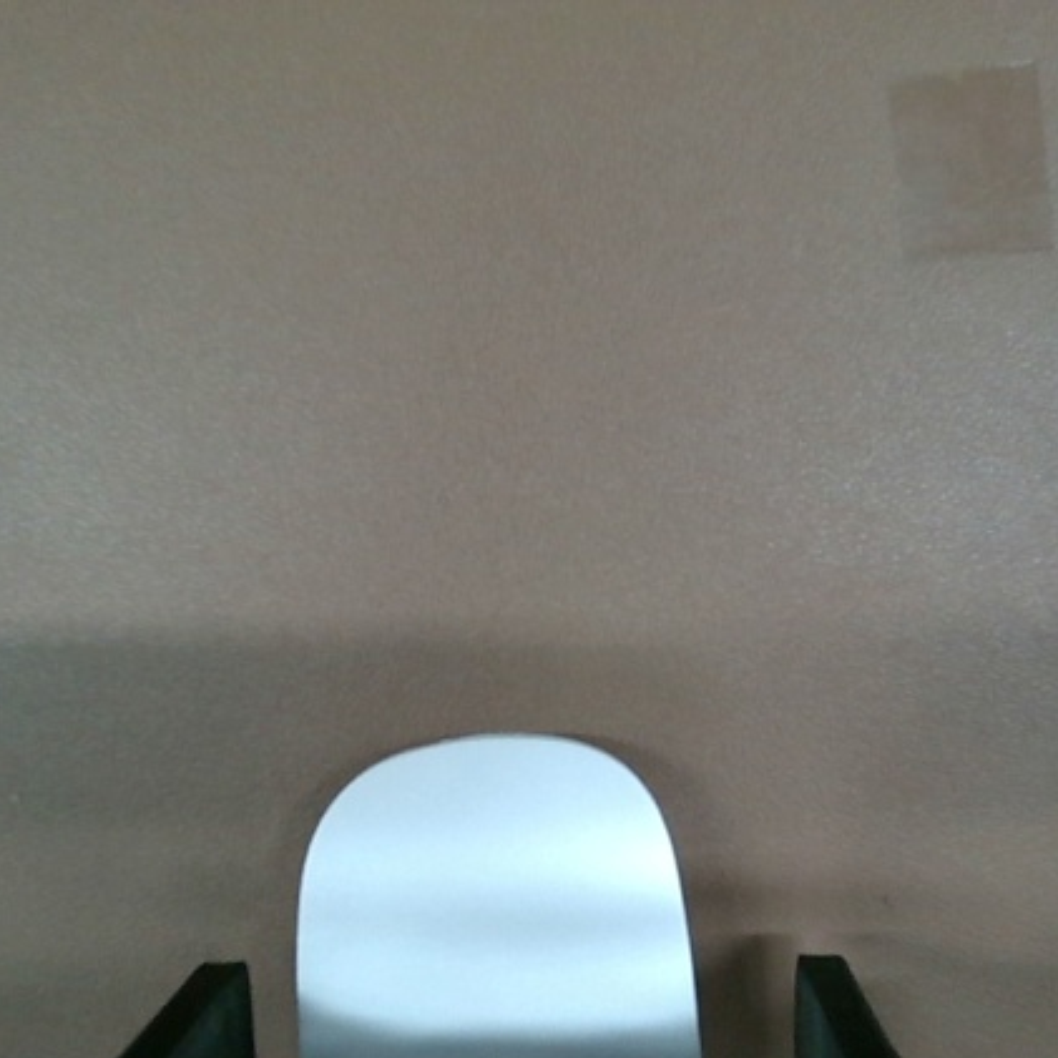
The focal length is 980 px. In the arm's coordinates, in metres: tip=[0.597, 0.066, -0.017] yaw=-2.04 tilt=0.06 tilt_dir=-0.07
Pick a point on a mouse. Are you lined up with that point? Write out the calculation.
Mouse: at (496, 983)
Where the gripper would land: (527, 982)
Error right in the image ≈ -0.002 m
Error up in the image ≈ 0.009 m
Image right, in the arm's axes = (cos(yaw), sin(yaw)) = (cos(-2.04), sin(-2.04)) = (-0.452, -0.892)
Image up, in the arm's axes = (-sin(yaw), cos(yaw)) = (0.892, -0.452)
Move = error right · image right + error up · image up = -0.002 · (-0.452, -0.892) + 0.009 · (0.892, -0.452) = (0.009, -0.002) m
Goal = tip + move = (0.597, 0.066) + (0.009, -0.002) = (0.606, 0.064) m
Distance to move = √(0.009² + (-0.002)²) = 0.009 m
Lined up (within 0.02 m)? 0.009 < 0.02, so yes
